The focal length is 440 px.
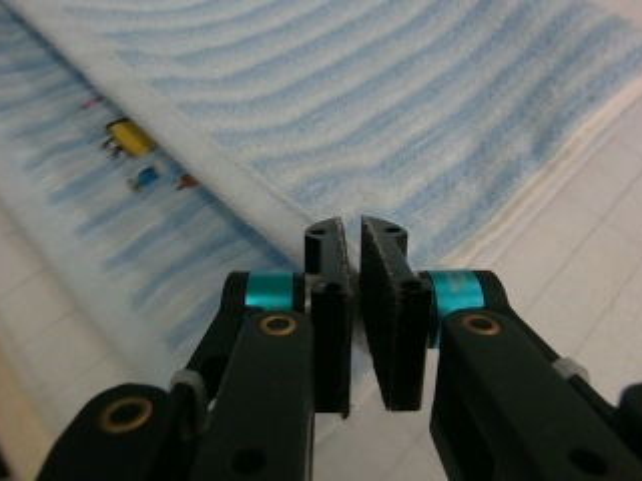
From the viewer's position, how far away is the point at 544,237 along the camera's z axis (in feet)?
0.556

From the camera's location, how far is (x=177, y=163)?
16.3cm

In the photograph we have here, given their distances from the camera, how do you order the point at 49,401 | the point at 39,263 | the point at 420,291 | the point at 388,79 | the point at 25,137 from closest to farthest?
the point at 420,291 < the point at 49,401 < the point at 39,263 < the point at 25,137 < the point at 388,79

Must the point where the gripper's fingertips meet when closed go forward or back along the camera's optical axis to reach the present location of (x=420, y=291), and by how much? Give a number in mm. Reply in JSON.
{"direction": "back", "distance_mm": 37}

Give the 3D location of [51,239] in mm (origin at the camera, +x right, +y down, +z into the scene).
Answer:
(-95, 0, 149)

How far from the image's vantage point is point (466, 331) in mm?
67

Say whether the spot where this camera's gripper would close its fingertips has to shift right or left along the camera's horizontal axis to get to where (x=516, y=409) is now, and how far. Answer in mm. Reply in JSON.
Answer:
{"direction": "right", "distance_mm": 18}

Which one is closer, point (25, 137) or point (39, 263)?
point (39, 263)

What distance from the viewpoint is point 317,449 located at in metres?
0.119

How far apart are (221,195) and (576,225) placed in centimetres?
13.7

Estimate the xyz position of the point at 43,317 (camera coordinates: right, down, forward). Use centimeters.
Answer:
(-8.7, 2.4, 13.2)

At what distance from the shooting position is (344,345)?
0.078 meters

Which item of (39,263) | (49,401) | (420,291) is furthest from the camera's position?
(39,263)

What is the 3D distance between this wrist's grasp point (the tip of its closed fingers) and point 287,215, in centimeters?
2.8

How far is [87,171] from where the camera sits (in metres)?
0.166

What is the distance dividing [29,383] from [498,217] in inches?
6.56

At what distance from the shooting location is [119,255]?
0.475 ft

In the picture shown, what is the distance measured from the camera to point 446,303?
3.10 inches

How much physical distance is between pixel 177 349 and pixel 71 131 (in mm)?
108

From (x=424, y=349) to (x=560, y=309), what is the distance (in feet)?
0.326

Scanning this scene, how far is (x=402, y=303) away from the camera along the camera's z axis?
7.6cm

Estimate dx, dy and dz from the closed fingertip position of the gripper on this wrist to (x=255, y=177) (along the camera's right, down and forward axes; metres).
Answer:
(-0.027, -0.027, 0.031)

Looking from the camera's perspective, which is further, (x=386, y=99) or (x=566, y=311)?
(x=386, y=99)

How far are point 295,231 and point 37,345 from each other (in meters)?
0.085

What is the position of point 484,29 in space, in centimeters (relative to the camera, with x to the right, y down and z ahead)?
(8.6, -11.2, 23.2)

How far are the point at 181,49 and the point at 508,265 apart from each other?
0.549 feet

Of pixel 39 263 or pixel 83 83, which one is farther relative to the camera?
pixel 83 83
